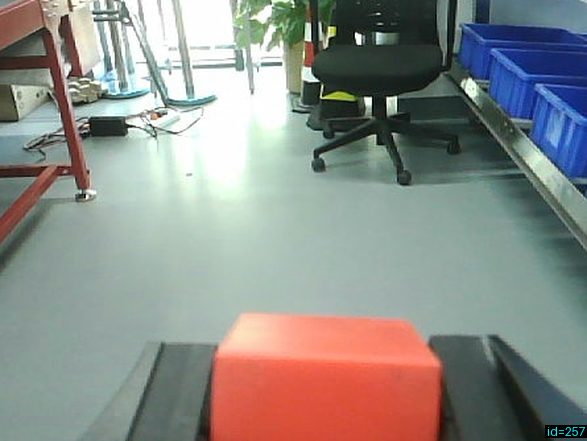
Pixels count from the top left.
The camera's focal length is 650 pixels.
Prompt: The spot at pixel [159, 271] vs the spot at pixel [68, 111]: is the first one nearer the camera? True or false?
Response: True.

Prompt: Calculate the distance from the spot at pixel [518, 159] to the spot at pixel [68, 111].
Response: 5.3 feet.

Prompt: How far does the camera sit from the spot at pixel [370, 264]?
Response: 6.7 feet.

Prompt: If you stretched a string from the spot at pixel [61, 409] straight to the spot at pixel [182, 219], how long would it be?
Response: 3.1 feet.

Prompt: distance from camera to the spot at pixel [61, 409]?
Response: 5.1 feet.

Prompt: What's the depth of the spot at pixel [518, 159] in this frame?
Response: 6.5 feet.

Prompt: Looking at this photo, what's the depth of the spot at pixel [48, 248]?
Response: 7.5 feet.

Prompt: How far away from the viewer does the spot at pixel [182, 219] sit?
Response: 7.8 feet.

